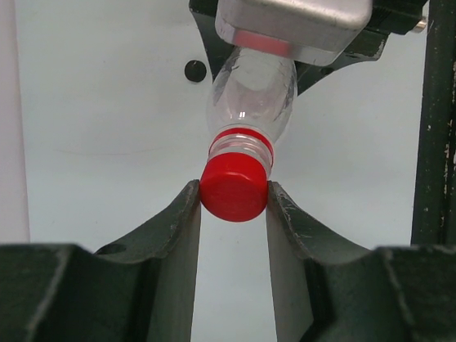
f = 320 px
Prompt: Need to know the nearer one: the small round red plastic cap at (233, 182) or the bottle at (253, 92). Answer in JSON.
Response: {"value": "small round red plastic cap"}

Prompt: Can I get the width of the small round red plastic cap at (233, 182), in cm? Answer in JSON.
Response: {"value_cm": 2.9}

